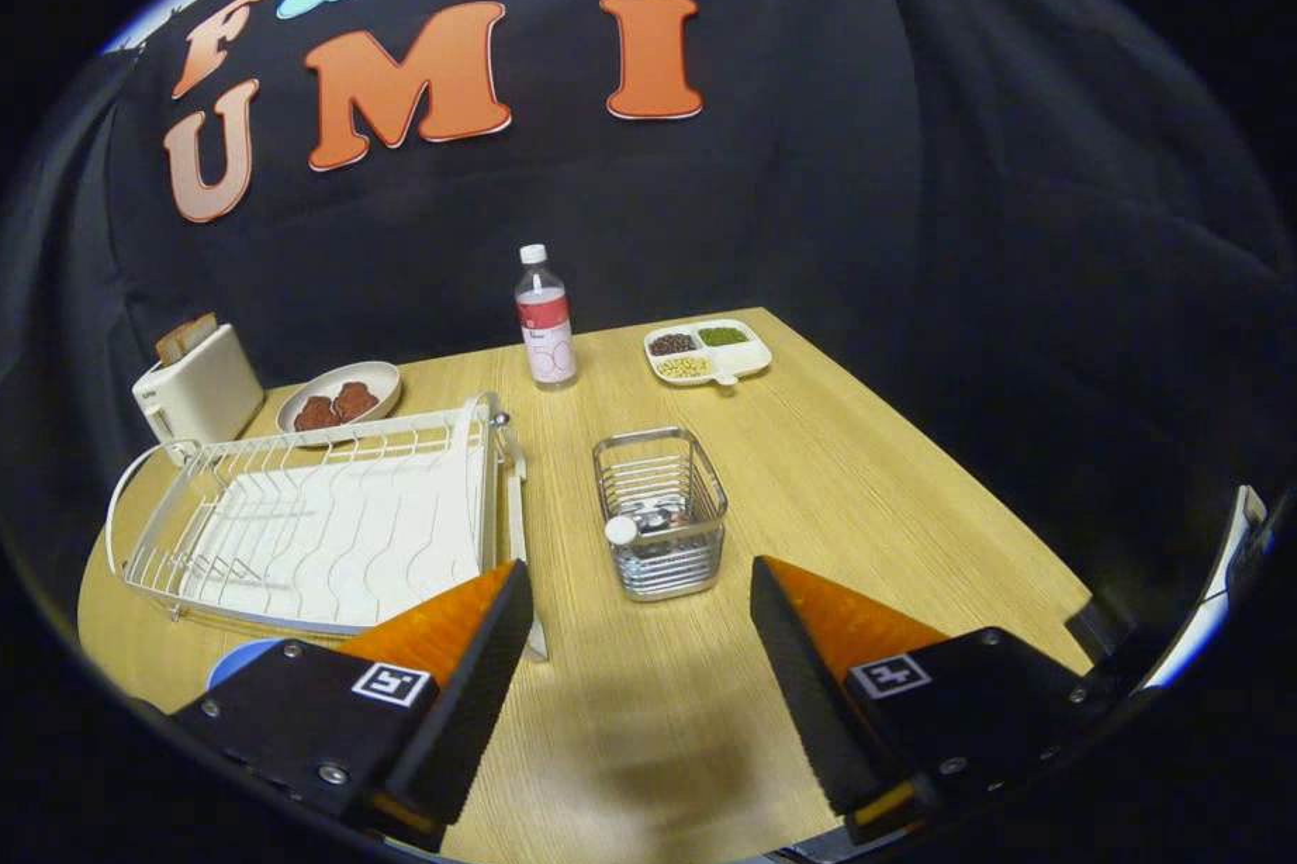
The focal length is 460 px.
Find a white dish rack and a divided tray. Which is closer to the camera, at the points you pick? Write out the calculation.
White dish rack: pixel (312, 517), depth: about 34.7 cm
Divided tray: pixel (709, 352), depth: about 56.4 cm
Compare the depths: 34.7 < 56.4
Closer: white dish rack
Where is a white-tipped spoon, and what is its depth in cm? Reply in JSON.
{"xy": [622, 531], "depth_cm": 25.1}
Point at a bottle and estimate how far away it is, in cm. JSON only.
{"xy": [547, 322], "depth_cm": 51.5}
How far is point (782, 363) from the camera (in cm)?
58.8
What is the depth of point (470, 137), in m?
0.581
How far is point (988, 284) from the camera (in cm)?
60.1
